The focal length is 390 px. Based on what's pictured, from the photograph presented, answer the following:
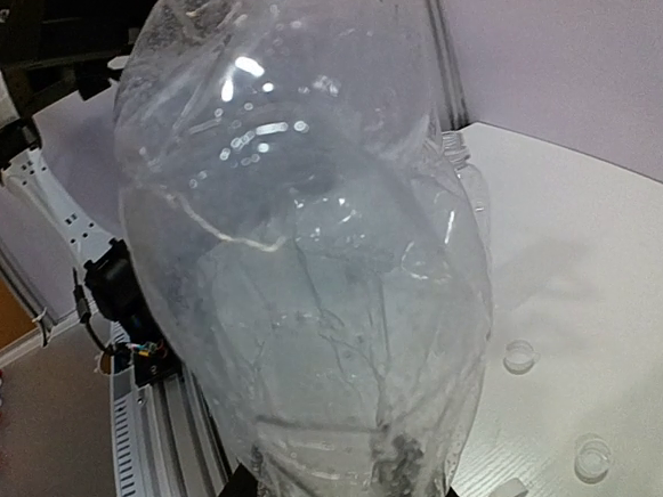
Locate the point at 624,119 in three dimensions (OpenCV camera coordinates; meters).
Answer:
(0.476, -0.206, 0.489)

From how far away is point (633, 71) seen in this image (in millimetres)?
429

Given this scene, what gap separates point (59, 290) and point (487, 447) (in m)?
0.741

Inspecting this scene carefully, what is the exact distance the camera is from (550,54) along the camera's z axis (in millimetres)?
553

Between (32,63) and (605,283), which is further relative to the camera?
(605,283)

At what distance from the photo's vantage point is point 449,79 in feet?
2.646

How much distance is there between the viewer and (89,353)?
53.9cm

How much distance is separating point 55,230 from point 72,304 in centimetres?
32.1

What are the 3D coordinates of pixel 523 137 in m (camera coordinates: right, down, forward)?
(0.374, -0.214, 0.682)

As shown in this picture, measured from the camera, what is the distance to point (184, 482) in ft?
1.075

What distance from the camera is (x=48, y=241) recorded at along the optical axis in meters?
0.586

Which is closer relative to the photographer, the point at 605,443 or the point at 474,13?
the point at 605,443

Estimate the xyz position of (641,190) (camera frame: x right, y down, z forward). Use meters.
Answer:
(0.451, -0.082, 0.444)

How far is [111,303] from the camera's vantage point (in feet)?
1.414

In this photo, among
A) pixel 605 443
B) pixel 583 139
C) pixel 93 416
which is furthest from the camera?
pixel 583 139

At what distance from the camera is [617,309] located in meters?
0.331

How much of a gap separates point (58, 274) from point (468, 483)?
729mm

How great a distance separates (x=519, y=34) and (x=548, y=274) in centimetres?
46.3

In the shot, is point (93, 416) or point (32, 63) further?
point (93, 416)

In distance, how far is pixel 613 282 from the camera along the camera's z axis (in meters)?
0.358

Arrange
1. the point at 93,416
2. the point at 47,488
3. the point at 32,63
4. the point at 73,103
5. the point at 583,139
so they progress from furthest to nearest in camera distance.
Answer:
1. the point at 583,139
2. the point at 73,103
3. the point at 93,416
4. the point at 47,488
5. the point at 32,63

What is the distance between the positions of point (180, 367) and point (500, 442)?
1.254 ft

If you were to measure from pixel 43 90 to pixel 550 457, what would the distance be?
49.6 centimetres
